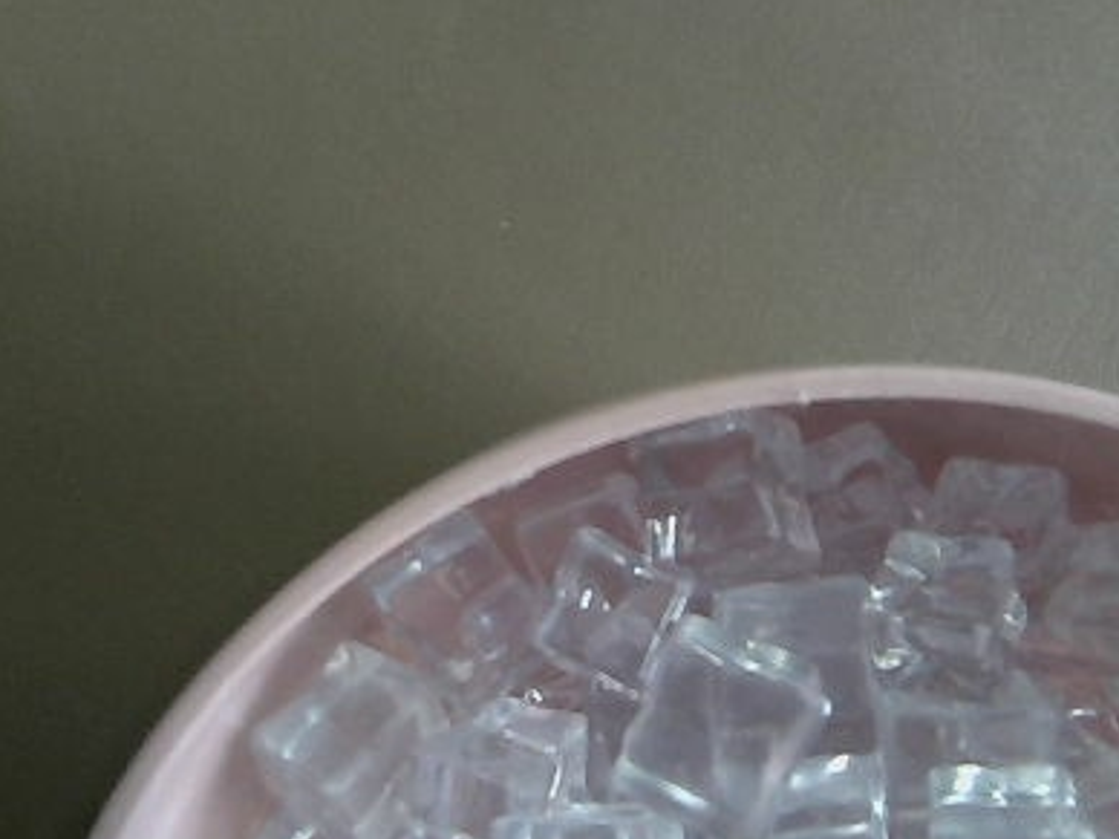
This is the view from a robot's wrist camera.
the ice at (731, 716) span across: 2 centimeters
